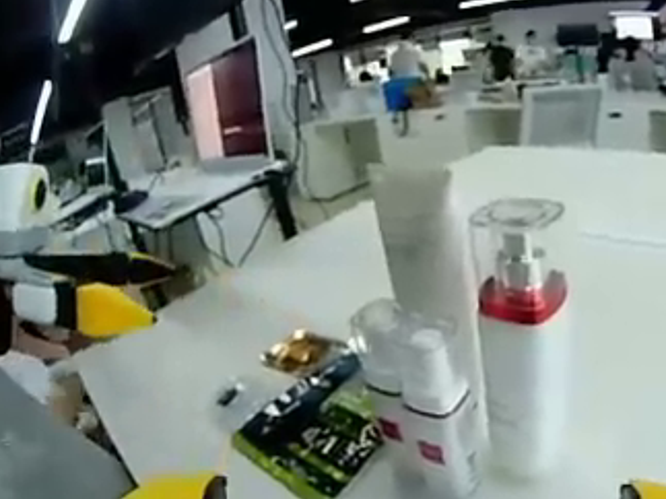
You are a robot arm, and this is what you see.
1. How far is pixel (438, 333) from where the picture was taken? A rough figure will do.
The camera is 19 cm from pixel (438, 333).
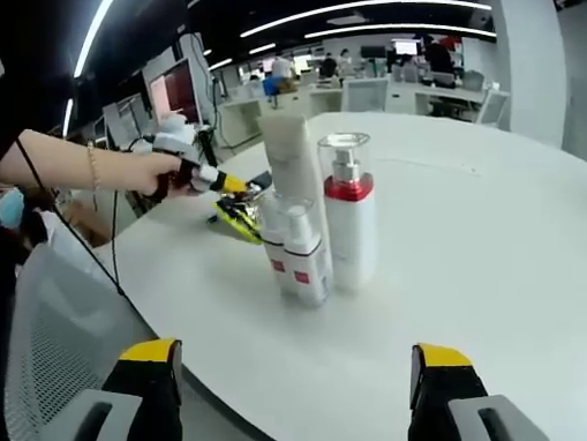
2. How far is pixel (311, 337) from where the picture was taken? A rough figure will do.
The camera is 22 cm from pixel (311, 337).
